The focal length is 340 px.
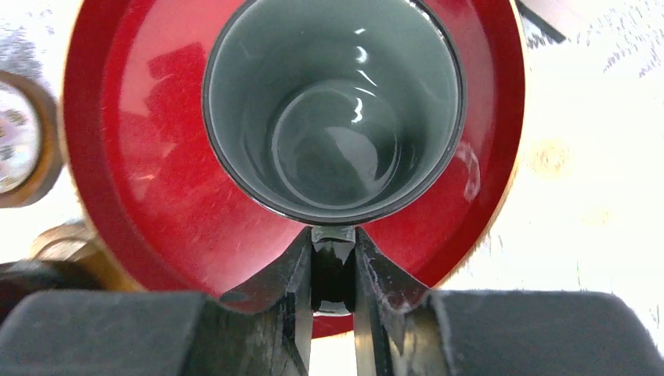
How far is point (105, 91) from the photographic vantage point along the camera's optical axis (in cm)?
24.9

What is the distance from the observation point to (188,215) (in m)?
0.243

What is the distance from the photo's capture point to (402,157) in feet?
0.490

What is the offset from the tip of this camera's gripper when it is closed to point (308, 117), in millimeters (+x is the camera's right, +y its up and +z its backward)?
(-12, 53, -7)

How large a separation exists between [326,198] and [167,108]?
160 millimetres

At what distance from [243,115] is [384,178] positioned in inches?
2.58

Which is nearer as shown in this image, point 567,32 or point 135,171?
point 567,32

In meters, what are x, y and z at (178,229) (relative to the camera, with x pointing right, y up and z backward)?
(-0.113, -0.027, -0.244)

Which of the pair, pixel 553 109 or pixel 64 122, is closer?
pixel 553 109

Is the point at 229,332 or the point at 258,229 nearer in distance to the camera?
the point at 229,332

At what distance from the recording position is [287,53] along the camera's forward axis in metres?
0.138

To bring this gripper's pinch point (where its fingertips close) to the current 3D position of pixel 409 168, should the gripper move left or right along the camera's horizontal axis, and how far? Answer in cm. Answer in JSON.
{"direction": "right", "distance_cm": 3.1}

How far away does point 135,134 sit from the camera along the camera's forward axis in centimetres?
24.7

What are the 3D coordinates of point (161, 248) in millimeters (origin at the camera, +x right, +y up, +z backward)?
(-127, -42, -246)

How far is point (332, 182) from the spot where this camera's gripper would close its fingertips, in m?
0.023

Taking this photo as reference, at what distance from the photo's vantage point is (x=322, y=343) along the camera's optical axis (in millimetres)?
66

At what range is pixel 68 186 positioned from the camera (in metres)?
0.267

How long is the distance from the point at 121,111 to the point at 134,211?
7.5 centimetres

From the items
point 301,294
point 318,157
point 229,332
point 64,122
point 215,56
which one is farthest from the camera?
point 64,122

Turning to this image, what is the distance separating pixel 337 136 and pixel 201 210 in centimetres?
13.5

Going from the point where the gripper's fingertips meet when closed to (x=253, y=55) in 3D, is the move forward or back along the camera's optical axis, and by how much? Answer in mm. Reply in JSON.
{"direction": "back", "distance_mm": 20}

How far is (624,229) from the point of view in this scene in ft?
0.654

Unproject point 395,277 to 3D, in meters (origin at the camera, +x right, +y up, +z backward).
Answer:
(0.016, -0.022, -0.087)

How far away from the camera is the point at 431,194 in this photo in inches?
8.42

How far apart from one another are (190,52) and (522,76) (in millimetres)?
215

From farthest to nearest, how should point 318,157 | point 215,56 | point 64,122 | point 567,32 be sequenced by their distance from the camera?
1. point 64,122
2. point 567,32
3. point 318,157
4. point 215,56

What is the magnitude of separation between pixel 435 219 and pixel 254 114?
0.429 ft
